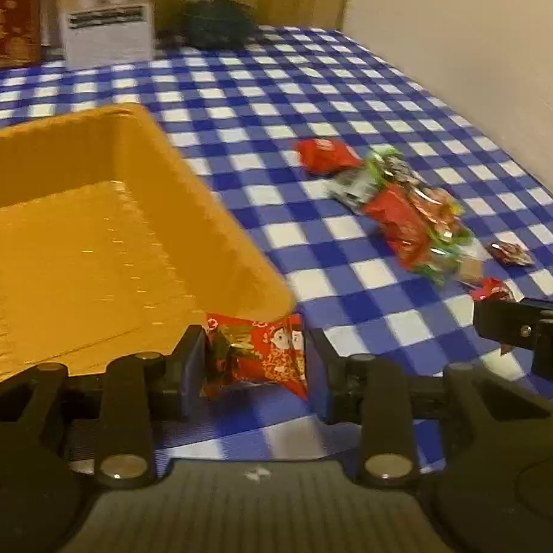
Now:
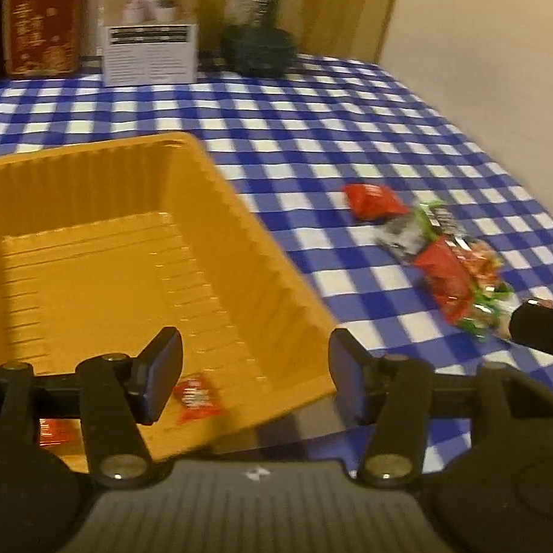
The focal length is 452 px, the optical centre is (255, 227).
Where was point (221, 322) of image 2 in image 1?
[169, 278]
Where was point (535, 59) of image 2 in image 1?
[490, 9]
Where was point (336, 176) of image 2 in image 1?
[291, 136]
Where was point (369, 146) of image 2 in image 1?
[327, 106]
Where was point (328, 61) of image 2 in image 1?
[288, 30]
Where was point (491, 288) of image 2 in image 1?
[450, 233]
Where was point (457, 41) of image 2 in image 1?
[414, 0]
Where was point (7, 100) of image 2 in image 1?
out of view
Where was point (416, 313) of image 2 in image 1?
[370, 260]
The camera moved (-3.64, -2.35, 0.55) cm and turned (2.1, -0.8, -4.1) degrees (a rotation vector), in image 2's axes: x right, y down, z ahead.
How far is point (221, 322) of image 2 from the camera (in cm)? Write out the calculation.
In image 1: (169, 278)
Lens distortion: small
With the camera's turn undone = (169, 278) rotated by (-2.1, 0.8, 4.1) degrees = (171, 289)
Disparity in x = 171 − 221 = -50 px
Pixels from centre = 171 − 255 = -84 px
Depth = (focal length × move right − pixels from centre × move ahead) / disparity = (452 × (-3.64) − (-84) × 0.55) / (-50) = (-1645.28 − (-46.2)) / (-50) = -1599.08 / (-50) = 32.0 cm
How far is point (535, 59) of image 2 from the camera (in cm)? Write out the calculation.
In image 1: (490, 9)
Lens distortion: too large to triangulate
Estimated depth ≈ 50.2 cm
